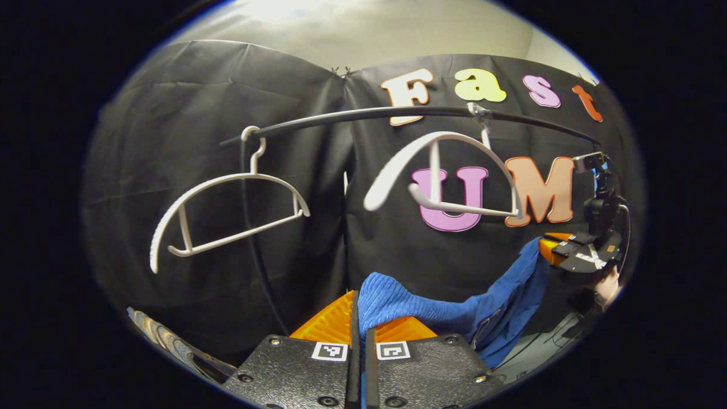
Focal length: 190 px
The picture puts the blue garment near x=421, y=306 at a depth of 108 mm.
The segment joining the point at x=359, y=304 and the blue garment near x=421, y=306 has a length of 43 mm.
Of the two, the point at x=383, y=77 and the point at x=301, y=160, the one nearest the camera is the point at x=301, y=160.
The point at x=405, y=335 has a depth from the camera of 76 mm.
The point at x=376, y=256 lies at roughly 893 mm from the camera.
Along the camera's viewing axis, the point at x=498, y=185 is 561 mm out.
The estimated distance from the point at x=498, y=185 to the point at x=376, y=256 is 652 mm.
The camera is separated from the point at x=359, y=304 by 107 mm.
